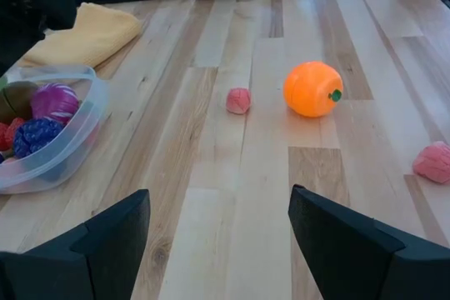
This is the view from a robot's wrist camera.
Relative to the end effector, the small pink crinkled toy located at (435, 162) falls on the right.
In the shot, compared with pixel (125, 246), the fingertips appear higher.
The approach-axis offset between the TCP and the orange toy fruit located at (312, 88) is 169 mm.
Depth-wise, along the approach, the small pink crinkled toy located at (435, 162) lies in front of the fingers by 98 mm.
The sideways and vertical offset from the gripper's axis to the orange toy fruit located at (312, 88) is 105 mm to the right and 25 mm up.
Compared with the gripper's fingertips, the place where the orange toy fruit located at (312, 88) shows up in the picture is higher.
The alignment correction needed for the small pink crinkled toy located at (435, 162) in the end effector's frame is 179 mm to the right and 22 mm down.
